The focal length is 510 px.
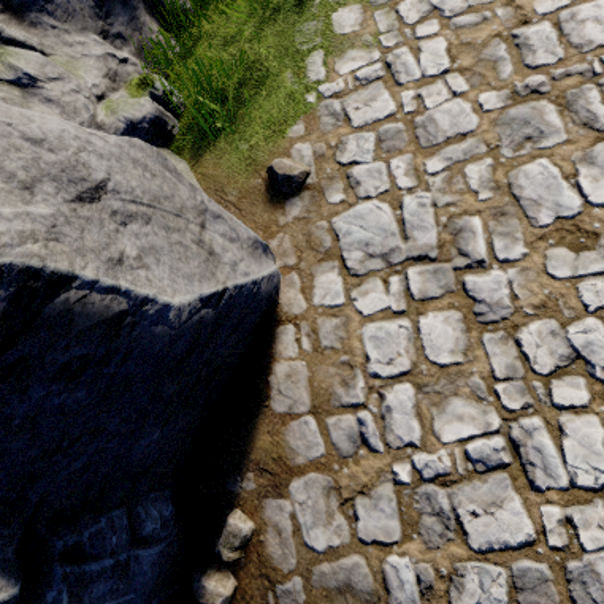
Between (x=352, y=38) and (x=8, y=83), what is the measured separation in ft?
8.86

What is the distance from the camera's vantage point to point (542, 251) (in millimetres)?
3239

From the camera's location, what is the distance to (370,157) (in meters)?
3.73

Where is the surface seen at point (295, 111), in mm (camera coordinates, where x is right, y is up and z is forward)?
(-68, 1540, 4013)

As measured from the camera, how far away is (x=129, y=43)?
13.9ft

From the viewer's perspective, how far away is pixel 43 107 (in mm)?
3334

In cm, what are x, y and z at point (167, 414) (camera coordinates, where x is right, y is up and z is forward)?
(-72, -58, 262)

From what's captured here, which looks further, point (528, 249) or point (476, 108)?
point (476, 108)

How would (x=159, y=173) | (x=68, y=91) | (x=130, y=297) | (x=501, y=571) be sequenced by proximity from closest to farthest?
(x=130, y=297)
(x=159, y=173)
(x=501, y=571)
(x=68, y=91)

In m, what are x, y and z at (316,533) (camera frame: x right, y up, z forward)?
(0.06, -1.40, 3.23)

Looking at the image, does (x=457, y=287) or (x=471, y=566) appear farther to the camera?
(x=457, y=287)

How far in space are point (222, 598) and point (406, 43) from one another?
13.5 ft

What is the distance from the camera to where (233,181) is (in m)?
3.90

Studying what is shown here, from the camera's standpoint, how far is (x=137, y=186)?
84.3 inches

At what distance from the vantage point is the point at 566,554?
2.86 m

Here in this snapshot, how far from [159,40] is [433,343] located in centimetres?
359

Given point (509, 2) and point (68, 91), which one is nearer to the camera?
point (68, 91)

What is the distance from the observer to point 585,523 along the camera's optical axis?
2.87 m

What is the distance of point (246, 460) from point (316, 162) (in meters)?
2.19

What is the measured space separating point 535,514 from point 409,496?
631 mm

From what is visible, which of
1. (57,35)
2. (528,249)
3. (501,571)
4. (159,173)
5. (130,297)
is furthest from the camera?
(57,35)

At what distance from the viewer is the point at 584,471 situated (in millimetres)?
2919

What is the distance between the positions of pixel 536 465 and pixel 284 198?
7.54 feet
